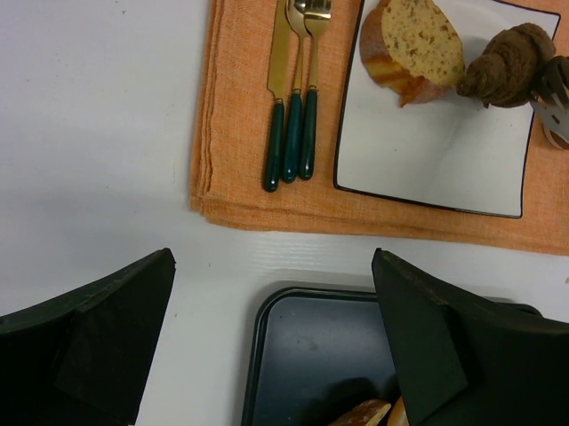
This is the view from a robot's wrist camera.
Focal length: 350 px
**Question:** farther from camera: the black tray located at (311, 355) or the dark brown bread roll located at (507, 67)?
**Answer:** My answer is the black tray.

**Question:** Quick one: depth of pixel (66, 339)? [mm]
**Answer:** Pixel (66, 339) sits about 77 millimeters away.

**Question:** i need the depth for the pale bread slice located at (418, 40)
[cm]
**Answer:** That's 31.2 centimeters.

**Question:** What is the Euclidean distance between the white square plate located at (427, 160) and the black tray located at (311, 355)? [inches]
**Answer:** Estimated: 9.3 inches.

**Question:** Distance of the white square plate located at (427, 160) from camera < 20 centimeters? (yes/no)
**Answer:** no

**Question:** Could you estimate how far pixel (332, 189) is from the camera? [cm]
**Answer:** It's about 33.8 centimeters away.

